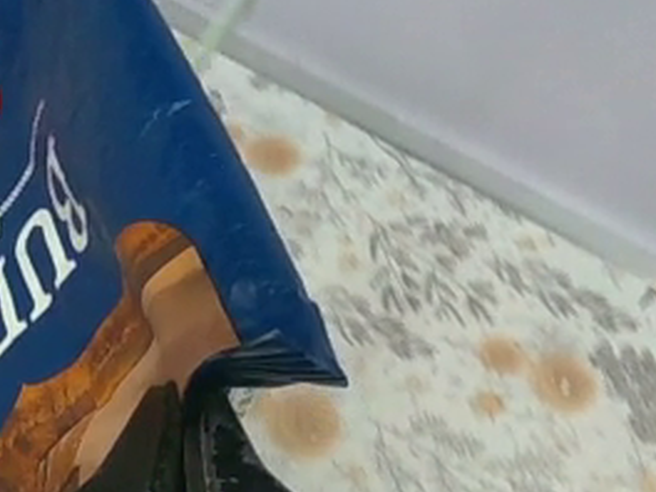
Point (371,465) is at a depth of 59.5 centimeters.
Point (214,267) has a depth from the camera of 13.0 centimeters.
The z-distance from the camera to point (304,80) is 78.3 centimeters.
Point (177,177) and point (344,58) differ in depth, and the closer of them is point (177,177).
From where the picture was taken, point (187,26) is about 80.4 centimeters away.
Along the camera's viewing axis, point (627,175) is 70.2 centimeters out.
